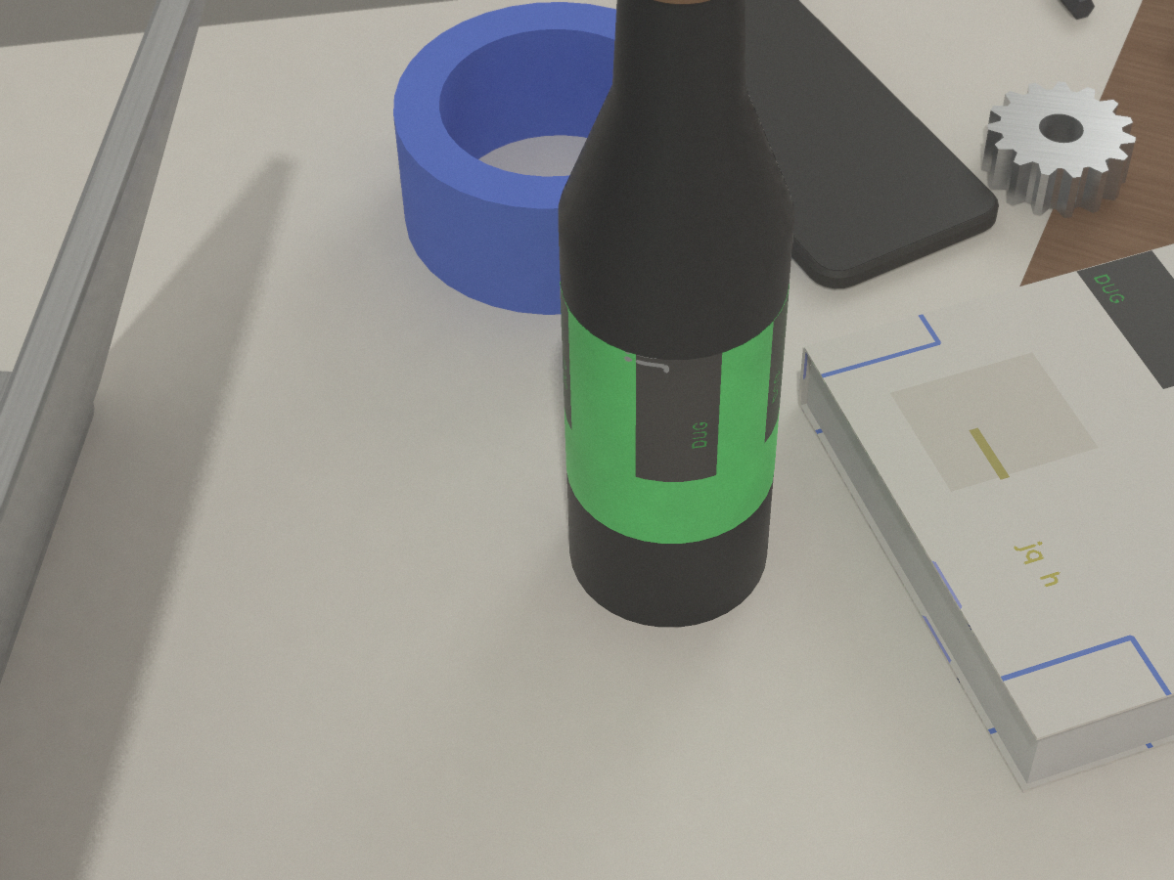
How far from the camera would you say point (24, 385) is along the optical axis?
0.40 metres

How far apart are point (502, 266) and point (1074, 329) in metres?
0.18

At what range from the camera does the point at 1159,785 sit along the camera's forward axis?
576mm

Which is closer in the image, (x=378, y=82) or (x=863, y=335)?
(x=863, y=335)

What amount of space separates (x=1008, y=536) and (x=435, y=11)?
33.6 cm

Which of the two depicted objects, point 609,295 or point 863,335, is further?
point 863,335

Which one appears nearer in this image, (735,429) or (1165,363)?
(735,429)

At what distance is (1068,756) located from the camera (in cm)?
57.2

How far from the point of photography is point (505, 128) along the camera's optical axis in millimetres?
749

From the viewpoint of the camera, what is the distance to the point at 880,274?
2.317 ft

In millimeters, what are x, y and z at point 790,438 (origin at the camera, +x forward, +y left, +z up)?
(661, -64, 0)

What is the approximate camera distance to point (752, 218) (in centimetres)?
50.7

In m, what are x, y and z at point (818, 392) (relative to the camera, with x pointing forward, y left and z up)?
(0.654, -0.073, 0.015)

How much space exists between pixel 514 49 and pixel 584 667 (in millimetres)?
236

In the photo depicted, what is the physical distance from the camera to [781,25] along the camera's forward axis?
2.575ft

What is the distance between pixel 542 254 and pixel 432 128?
5.7 centimetres

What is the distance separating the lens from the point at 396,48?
79.3 centimetres
